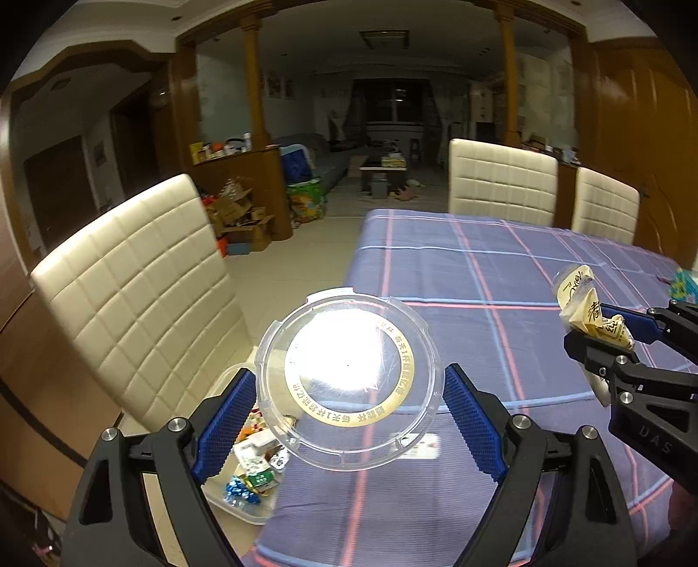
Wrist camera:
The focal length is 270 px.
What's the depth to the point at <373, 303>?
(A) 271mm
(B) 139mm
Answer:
(B)
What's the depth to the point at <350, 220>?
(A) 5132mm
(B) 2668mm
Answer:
(B)
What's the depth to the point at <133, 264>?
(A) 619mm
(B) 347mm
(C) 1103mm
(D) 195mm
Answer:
(B)
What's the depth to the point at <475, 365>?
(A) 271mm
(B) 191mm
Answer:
(A)
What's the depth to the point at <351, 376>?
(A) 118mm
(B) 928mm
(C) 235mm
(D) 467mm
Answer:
(A)
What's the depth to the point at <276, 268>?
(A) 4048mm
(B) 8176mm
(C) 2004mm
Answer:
(C)
